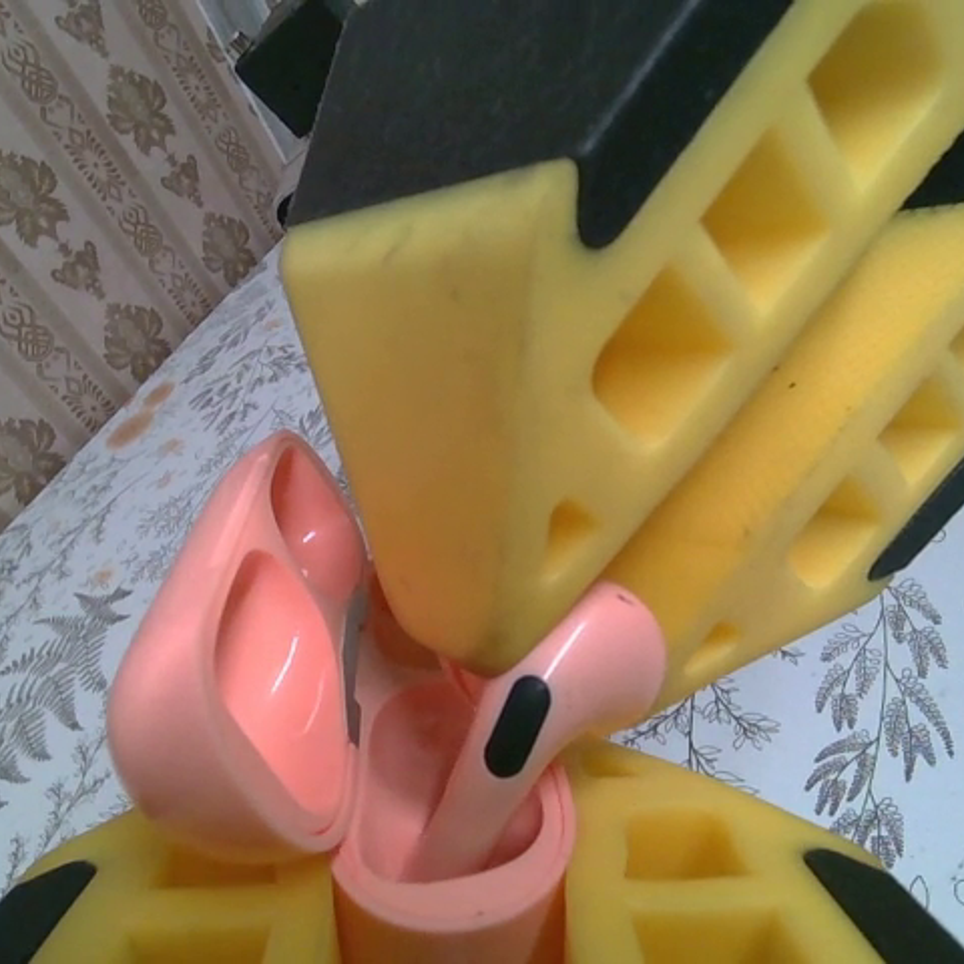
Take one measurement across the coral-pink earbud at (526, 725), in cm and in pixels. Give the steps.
Actual size ≈ 2.5 cm
Edges: (432, 815), (647, 610)
Size in the image = √((647 − 432)² + (815 − 610)²) = 297 px
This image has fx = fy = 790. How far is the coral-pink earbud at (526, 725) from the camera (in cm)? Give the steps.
Distance from the camera = focal length × actual size / size in the image = 790 × 2.5 / 297 = 6.6 cm
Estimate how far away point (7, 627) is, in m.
0.463
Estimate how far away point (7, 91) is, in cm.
56.7
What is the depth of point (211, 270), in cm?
72.4
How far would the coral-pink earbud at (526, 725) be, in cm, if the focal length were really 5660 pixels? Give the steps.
Distance from the camera = focal length × actual size / size in the image = 5660 × 2.5 / 297 = 47.6 cm
